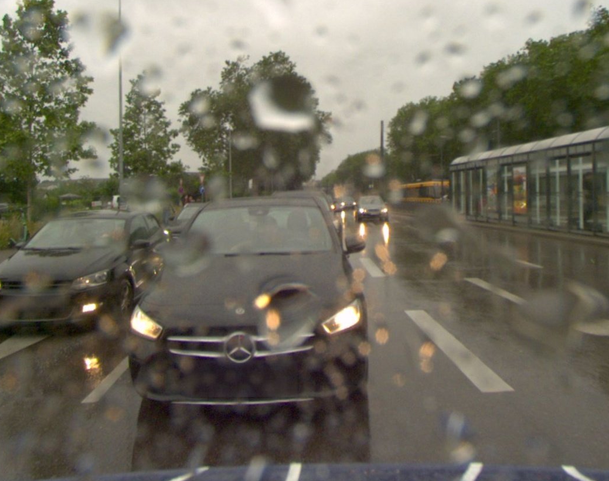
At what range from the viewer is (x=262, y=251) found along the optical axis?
566cm

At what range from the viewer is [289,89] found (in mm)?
60673

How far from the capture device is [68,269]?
6394 mm

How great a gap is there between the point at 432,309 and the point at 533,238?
10924 mm

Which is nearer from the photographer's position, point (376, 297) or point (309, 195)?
point (376, 297)

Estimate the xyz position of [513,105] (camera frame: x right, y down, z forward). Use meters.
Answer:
(24.46, -15.84, 61.74)

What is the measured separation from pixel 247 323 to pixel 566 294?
652 centimetres

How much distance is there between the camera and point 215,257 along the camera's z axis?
593cm

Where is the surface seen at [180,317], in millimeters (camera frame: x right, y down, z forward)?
(-848, 519, 3670)

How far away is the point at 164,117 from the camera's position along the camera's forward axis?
31.1 m

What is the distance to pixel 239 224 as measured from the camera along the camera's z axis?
518 cm

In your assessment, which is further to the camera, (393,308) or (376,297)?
(376,297)

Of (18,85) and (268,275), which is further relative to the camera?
(18,85)

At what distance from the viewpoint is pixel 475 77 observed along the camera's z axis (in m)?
69.6

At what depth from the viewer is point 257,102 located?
55576 mm

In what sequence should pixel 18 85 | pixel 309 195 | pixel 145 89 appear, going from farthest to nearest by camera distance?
1. pixel 145 89
2. pixel 18 85
3. pixel 309 195

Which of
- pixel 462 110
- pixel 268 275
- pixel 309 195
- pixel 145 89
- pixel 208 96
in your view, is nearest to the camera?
pixel 268 275

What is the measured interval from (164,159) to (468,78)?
48440mm

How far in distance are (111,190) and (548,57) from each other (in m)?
58.4

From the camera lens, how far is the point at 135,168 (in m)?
30.5

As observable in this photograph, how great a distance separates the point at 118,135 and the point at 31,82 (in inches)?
507

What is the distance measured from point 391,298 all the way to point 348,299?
4473mm

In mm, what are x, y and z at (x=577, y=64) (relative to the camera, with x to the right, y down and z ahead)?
(21647, -14037, 41754)
